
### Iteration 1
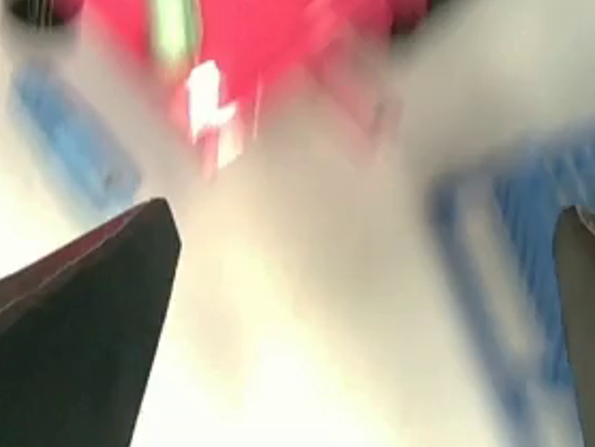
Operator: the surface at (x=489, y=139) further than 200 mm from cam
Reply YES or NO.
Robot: YES
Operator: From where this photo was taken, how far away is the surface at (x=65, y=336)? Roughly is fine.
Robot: 108 mm
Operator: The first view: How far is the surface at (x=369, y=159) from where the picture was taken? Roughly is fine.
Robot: 459 mm

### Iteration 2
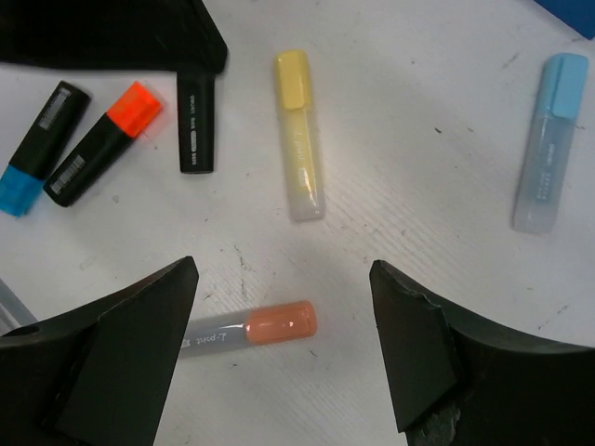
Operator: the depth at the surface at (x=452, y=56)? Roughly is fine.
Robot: 250 mm
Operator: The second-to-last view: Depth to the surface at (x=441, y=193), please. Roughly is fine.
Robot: 462 mm
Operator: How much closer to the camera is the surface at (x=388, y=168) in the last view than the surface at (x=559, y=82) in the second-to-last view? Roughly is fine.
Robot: 231 mm

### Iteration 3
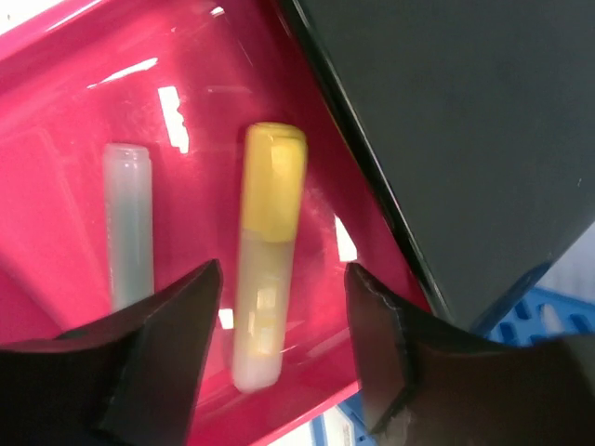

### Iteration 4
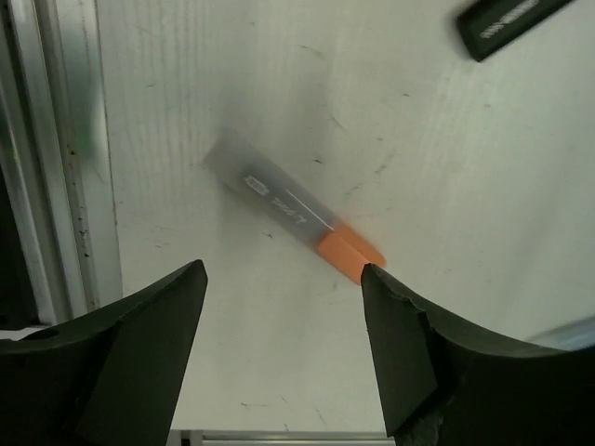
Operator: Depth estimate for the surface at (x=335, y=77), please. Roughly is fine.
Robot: 169 mm
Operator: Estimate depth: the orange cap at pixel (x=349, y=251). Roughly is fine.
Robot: 196 mm
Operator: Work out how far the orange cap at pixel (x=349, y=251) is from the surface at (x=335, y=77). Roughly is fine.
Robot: 88 mm

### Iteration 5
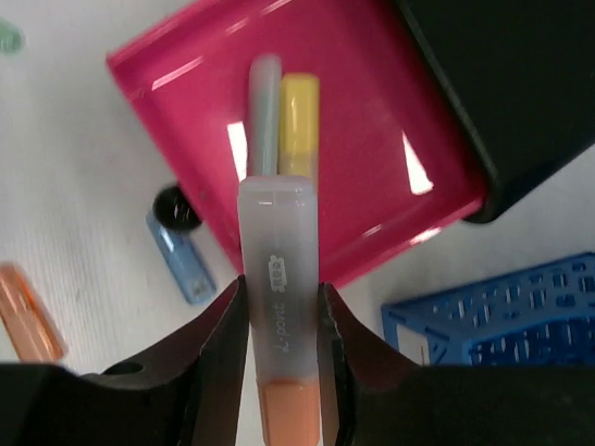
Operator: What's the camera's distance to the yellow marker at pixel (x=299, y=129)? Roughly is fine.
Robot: 246 mm
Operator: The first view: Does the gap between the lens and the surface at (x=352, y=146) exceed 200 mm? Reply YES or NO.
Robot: YES
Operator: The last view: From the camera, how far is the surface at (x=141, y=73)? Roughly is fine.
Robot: 239 mm
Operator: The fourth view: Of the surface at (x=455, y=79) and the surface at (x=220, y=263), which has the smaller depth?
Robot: the surface at (x=455, y=79)
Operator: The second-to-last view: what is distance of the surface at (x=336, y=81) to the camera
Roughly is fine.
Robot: 170 mm
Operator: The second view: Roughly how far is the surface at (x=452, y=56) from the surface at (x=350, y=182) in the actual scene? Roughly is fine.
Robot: 113 mm
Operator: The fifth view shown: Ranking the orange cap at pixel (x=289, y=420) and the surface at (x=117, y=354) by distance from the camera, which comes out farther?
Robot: the surface at (x=117, y=354)
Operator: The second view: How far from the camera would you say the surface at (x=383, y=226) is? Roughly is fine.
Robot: 248 mm
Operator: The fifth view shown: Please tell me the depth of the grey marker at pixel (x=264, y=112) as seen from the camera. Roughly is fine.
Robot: 244 mm
